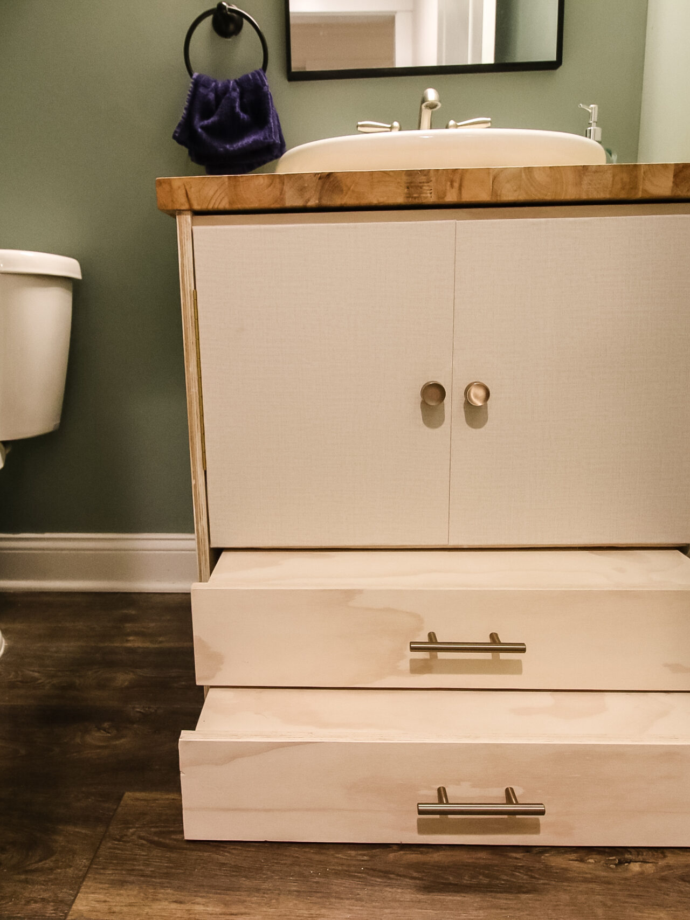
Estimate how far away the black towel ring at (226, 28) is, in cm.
118.8
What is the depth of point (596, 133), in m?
1.142
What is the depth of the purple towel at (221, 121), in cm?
115.0
